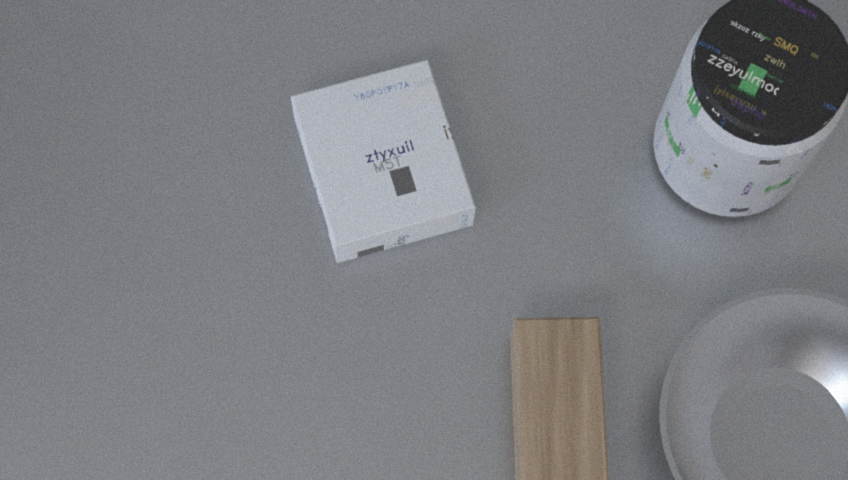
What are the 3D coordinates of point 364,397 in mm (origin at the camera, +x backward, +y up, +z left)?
(-811, -76, 29)

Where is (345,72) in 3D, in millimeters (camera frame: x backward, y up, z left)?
(-862, 86, 40)

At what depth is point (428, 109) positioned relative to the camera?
0.824 m

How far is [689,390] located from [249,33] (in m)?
0.288

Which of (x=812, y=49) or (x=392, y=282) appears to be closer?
(x=812, y=49)

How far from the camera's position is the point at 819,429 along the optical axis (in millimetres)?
807

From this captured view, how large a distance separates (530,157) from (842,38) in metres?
0.173

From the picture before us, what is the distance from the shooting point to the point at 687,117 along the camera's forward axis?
30.28 inches

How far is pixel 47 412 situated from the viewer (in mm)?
806

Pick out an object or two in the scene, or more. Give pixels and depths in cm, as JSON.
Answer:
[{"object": "box", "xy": [383, 161], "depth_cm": 81.6}]

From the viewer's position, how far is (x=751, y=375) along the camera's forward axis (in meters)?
0.814

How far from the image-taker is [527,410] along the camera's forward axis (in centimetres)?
77.3

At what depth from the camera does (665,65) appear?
86.6 cm

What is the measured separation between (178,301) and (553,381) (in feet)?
0.621

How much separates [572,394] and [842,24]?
0.256 meters

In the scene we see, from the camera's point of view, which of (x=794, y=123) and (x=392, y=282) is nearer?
(x=794, y=123)

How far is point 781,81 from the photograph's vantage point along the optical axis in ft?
2.441

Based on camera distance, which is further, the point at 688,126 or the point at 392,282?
the point at 392,282
